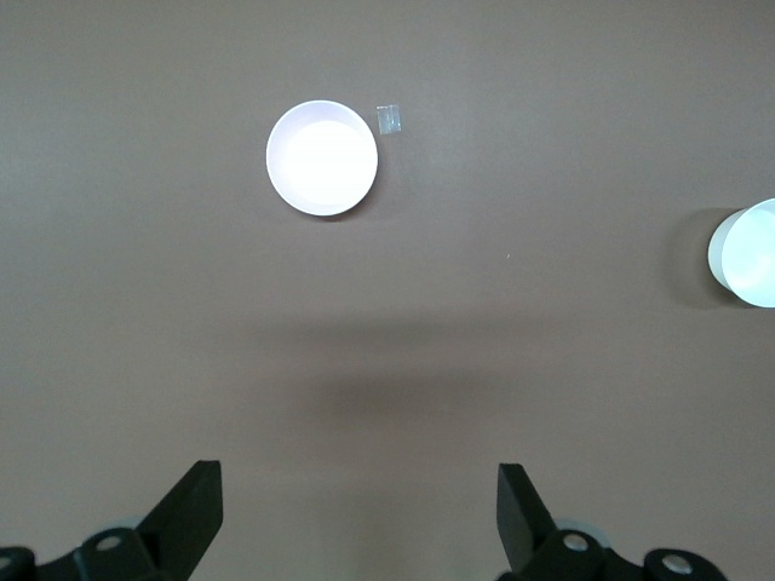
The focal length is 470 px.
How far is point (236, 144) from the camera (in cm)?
53.9
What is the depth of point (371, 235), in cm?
55.2
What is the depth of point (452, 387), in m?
0.578
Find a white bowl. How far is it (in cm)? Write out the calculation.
Pixel: (745, 252)
Edges: (741, 210), (741, 300)
Span in the image = 300 - 210 = 90 px
Physical span ~ 10.1 cm
Depth = focal length * physical span / span in the image = 470 * 10.1 / 90 = 52.7 cm
